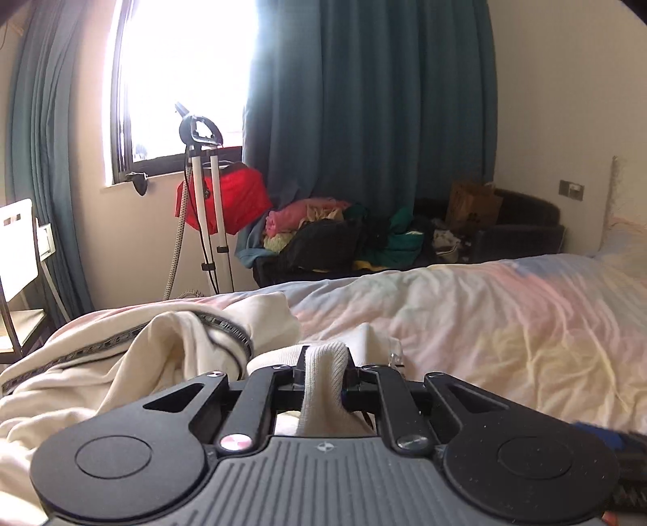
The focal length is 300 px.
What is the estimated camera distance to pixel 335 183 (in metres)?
1.491

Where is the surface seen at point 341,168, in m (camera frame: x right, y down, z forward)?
(0.075, -0.583, 1.469)

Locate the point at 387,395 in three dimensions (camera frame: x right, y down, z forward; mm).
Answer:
(18, 33, 82)

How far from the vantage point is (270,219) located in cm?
130.1

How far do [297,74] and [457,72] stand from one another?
938mm

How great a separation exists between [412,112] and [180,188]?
1.225m

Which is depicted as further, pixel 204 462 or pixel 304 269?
pixel 304 269

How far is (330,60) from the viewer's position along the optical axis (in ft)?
4.009

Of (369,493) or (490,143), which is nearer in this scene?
(369,493)

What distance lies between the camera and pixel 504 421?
0.197ft

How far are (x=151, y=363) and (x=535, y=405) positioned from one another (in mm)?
431

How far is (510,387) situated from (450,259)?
1.021 metres

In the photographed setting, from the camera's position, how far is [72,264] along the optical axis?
4.246 feet

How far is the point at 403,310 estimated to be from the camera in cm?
45.5

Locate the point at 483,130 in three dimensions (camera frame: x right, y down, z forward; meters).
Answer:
(0.977, -0.947, 1.525)

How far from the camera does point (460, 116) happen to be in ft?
4.775

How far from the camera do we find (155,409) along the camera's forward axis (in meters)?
0.071

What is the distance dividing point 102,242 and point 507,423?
1965 millimetres

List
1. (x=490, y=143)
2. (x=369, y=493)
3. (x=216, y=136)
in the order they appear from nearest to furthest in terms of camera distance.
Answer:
(x=369, y=493) < (x=216, y=136) < (x=490, y=143)

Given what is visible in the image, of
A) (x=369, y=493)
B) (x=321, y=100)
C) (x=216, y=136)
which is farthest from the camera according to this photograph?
(x=321, y=100)

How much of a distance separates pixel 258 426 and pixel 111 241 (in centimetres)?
188.0

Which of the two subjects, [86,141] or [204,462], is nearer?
[204,462]

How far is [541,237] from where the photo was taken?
115.2 cm
